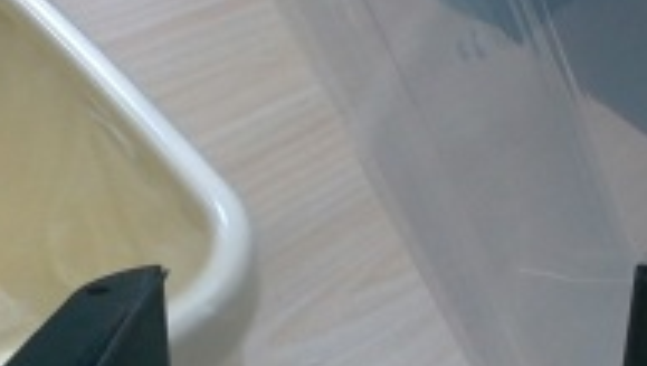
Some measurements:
how much deeper in the frame is the spot at pixel <232, 68> than the spot at pixel <313, 206>
Roughly 73 millimetres farther from the camera.

The spot at pixel <232, 68> to the spot at pixel <172, 112>, how far?
Estimated: 54 millimetres.

I want to know how far the spot at pixel <172, 112> is from the camera.
407 millimetres from the camera.

